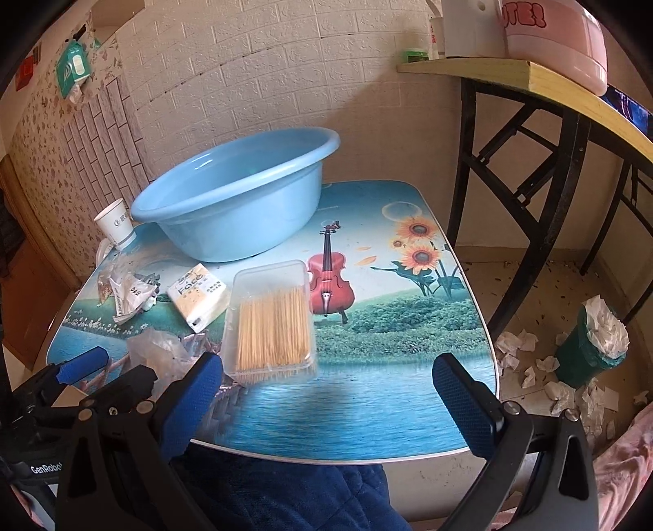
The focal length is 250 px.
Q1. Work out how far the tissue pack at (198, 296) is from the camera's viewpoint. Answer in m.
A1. Its depth is about 0.191 m.

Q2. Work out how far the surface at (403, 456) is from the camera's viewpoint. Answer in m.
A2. Its depth is about 0.109 m.

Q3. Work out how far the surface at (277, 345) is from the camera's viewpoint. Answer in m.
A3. Its depth is about 0.164 m.

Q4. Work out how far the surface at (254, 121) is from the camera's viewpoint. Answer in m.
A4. Its depth is about 0.616 m.

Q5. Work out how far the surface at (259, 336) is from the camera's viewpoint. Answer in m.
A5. Its depth is about 0.171 m.

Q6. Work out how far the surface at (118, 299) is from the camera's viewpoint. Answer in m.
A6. Its depth is about 0.203 m.

